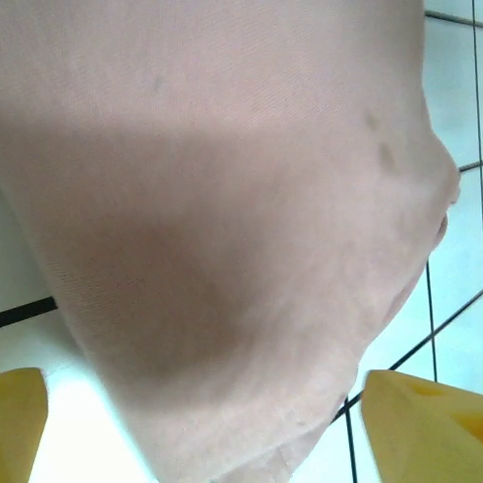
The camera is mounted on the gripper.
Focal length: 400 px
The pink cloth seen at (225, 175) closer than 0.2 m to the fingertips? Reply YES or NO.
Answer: YES.
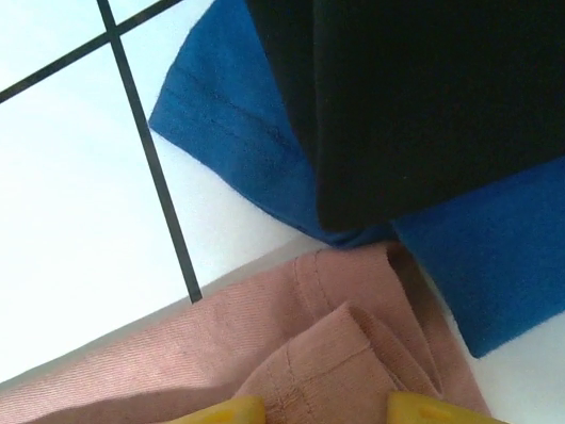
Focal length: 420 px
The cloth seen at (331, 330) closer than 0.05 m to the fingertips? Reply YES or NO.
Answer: YES.
